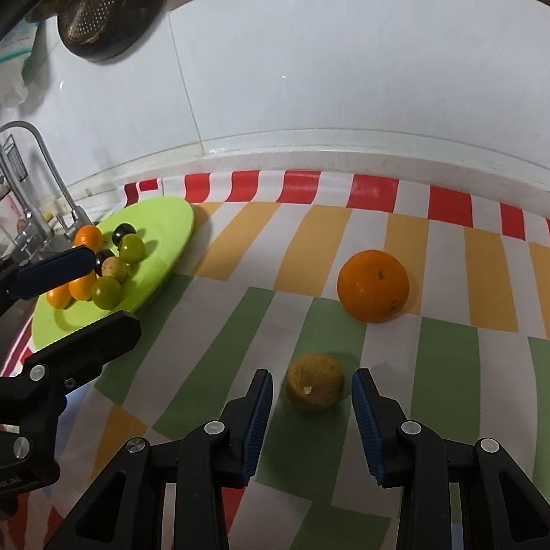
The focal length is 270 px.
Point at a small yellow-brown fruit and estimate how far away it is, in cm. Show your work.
Location: (315, 381)
Opposite edges: (284, 385), (345, 378)
Span in the image = sqrt((345 - 284)**2 + (385 - 378)**2) = 61 px
Actual span ~ 2.8 cm
Depth = focal length * actual span / span in the image = 270 * 2.8 / 61 = 12.4 cm
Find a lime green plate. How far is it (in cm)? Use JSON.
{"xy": [166, 220], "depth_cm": 24.4}
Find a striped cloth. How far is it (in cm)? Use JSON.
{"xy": [506, 353], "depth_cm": 13.3}
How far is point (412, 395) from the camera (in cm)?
12.8
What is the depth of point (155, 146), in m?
0.279
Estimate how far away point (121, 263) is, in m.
0.194
